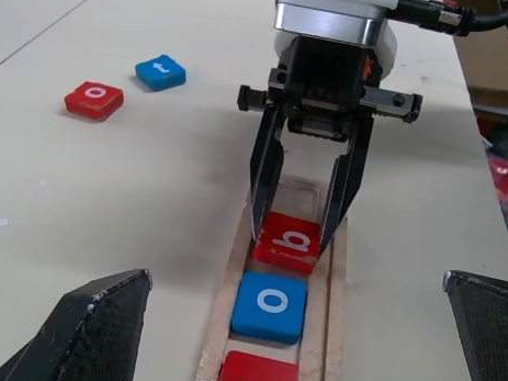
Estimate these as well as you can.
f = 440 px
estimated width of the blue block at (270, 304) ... 0.031 metres
